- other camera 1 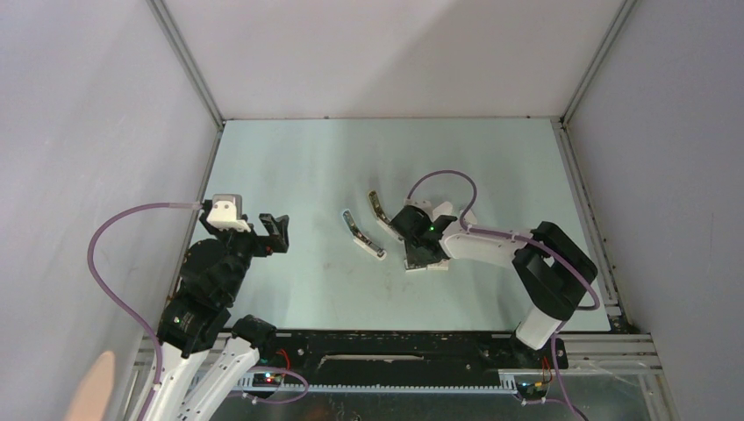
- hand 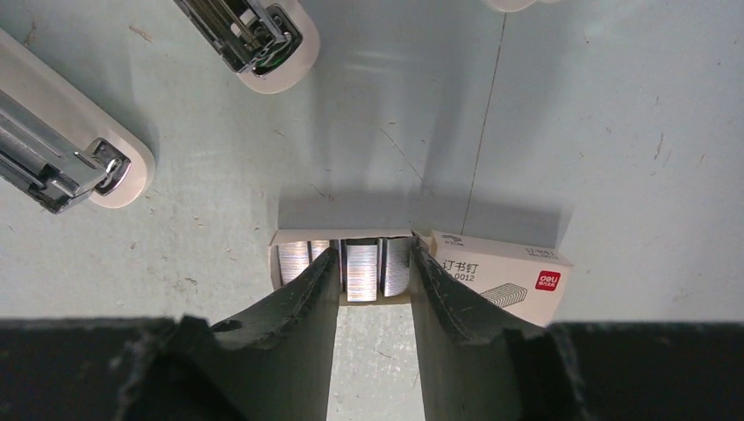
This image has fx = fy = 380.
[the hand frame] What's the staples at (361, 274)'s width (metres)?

About 0.012 meters

